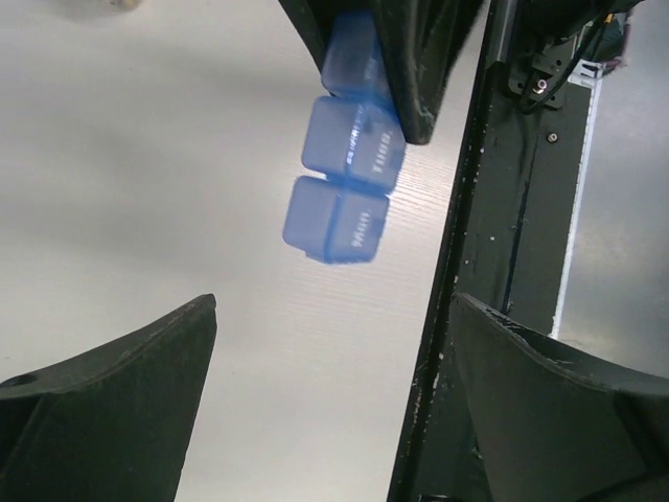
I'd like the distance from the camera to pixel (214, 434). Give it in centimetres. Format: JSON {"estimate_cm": 35.3}
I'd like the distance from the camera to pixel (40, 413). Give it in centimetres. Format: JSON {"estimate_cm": 6.3}
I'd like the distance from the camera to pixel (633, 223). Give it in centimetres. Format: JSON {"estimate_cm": 45.8}
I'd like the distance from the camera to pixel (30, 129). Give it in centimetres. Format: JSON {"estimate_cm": 32.8}
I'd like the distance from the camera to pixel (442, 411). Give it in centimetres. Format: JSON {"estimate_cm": 39.8}
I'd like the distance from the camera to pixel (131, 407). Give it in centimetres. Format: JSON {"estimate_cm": 9.0}
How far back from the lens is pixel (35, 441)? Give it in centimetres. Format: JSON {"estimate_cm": 6.2}
